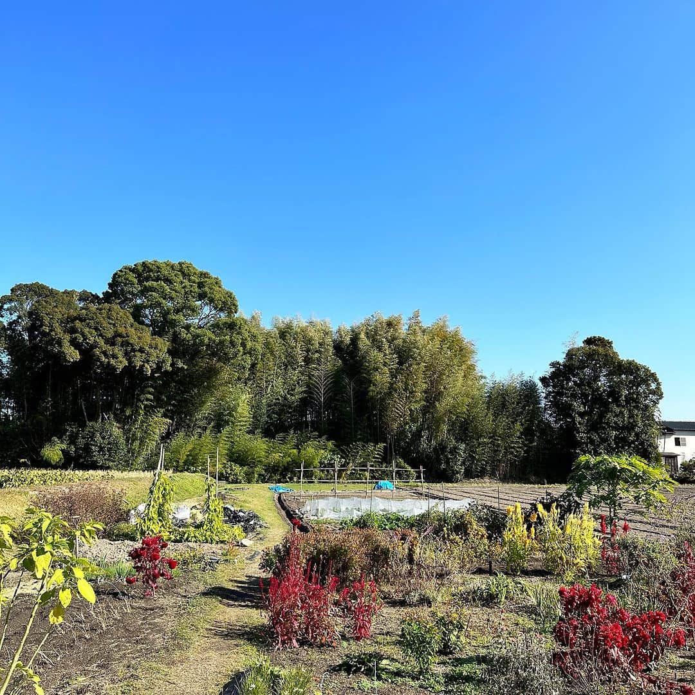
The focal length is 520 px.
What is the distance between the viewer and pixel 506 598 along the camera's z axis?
489 cm

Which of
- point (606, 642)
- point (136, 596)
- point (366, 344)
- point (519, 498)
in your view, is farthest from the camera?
point (366, 344)

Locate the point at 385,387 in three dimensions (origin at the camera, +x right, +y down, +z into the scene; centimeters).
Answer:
(143, 150, 1927)

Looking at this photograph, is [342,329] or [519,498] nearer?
[519,498]

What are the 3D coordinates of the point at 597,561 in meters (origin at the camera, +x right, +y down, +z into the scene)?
(2.82, 2.41, 5.84)

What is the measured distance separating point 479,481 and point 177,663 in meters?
18.2

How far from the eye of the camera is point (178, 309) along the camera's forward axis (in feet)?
55.3

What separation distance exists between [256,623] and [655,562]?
4021mm

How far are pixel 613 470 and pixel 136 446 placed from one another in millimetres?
13940

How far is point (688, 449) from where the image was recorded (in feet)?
89.9

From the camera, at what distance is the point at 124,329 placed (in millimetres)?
14578

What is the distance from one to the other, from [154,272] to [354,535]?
45.9 feet

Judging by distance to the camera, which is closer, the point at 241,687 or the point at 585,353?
the point at 241,687

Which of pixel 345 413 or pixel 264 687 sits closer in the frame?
pixel 264 687

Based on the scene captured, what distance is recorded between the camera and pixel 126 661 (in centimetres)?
344

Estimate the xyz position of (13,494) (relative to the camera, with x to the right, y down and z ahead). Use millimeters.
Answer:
(-4920, 2164, 7617)

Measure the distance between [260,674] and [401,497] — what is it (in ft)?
39.8

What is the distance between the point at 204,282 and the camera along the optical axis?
17.6 metres

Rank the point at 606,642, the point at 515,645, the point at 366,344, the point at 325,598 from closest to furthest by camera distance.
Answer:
the point at 606,642, the point at 515,645, the point at 325,598, the point at 366,344

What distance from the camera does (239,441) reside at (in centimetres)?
1809

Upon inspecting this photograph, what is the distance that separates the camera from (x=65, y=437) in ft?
48.4

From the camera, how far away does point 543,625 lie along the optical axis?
4.12m

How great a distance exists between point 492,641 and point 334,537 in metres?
1.85
